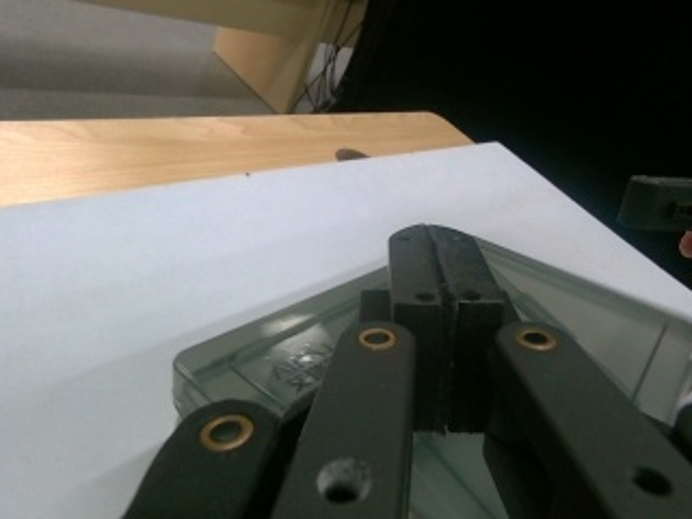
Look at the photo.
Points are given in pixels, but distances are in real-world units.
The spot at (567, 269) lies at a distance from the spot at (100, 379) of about 381 mm.
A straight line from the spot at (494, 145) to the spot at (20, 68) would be 1589 mm long.
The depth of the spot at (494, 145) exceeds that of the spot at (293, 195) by 247 mm.
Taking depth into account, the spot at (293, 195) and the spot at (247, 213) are 46 mm apart.
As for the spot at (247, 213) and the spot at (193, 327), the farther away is the spot at (247, 213).
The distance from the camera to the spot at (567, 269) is 420 mm.
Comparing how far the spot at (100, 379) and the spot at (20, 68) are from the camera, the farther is the spot at (20, 68).
